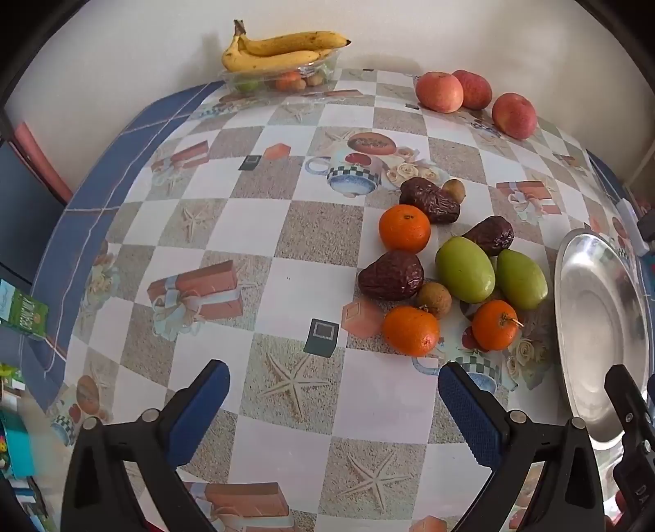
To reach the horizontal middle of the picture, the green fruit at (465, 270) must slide left.
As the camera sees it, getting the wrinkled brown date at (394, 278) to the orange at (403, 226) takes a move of 1.0 cm right, 3.7 cm up and 1.0 cm forward.
